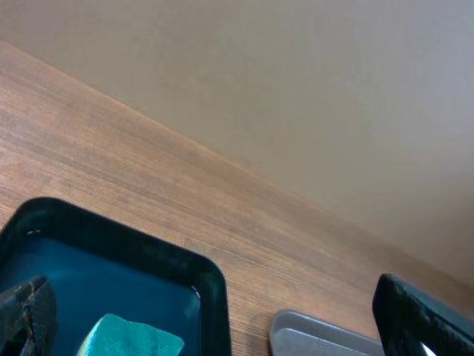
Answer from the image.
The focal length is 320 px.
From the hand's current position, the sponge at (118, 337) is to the left.
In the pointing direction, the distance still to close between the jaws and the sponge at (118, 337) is 3.0 in.
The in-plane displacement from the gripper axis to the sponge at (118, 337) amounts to 2.5 in to the left and 4.7 in down.
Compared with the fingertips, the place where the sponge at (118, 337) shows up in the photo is lower.
